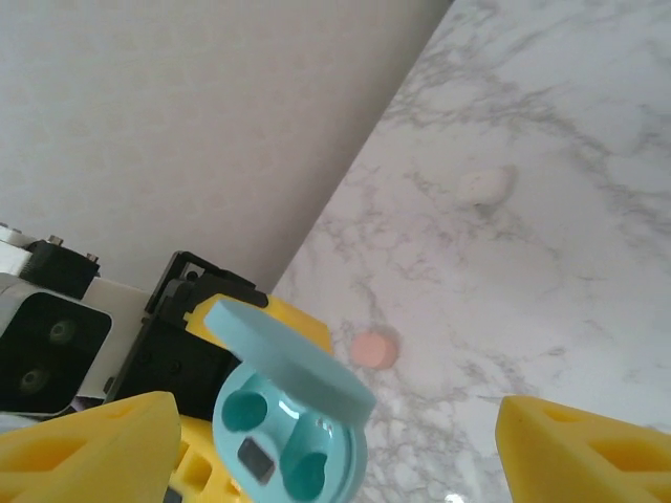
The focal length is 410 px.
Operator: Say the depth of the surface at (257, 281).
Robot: The depth is 31.4 in.
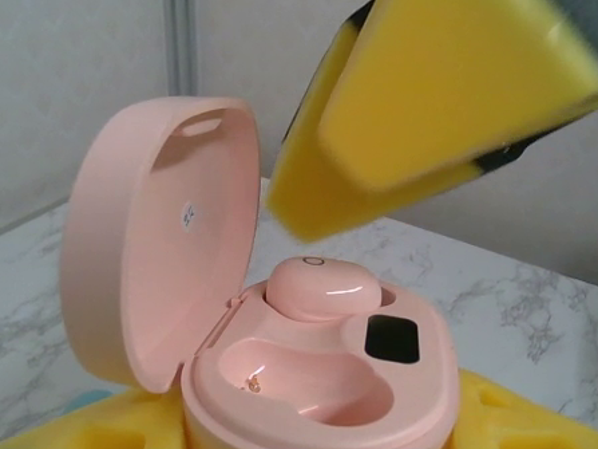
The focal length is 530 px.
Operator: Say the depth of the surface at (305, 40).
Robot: The depth is 30.5 in.
